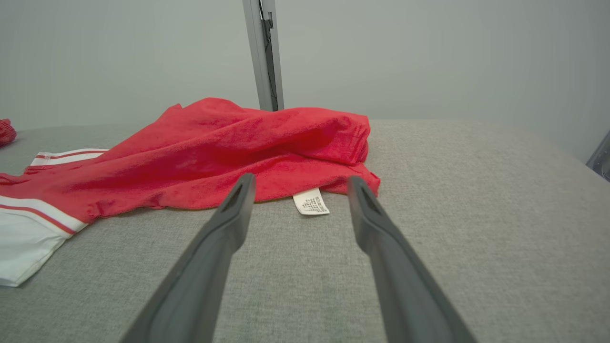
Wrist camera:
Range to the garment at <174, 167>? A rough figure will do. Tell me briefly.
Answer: 0.23 m or so.
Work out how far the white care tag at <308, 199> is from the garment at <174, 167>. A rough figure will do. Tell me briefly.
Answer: Roughly 0.13 m.
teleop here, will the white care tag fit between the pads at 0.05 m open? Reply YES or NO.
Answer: YES
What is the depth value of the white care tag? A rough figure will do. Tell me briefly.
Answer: 0.22 m, roughly.
